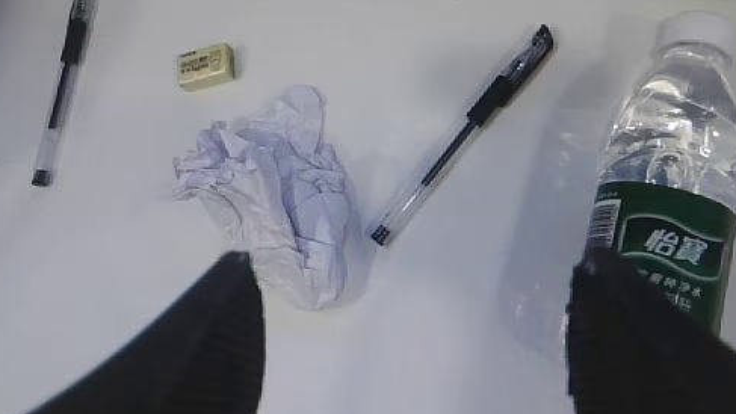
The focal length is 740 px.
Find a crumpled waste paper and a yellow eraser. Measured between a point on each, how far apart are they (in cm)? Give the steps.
Crumpled waste paper: at (280, 191), depth ≈ 36.3 cm
Yellow eraser: at (204, 67), depth ≈ 45.1 cm
Difference in the image plane ≈ 9.1 cm
Depth difference = 45.1 − 36.3 = 8.8 cm
Straight-line distance = √(difference in the image plane² + depth difference²) = √(9.1² + 8.8²) = 12.7 cm
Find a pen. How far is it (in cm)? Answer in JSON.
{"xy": [467, 133], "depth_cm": 40.1}
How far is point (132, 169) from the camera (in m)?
0.449
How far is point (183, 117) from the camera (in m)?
0.455
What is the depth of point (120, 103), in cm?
47.0
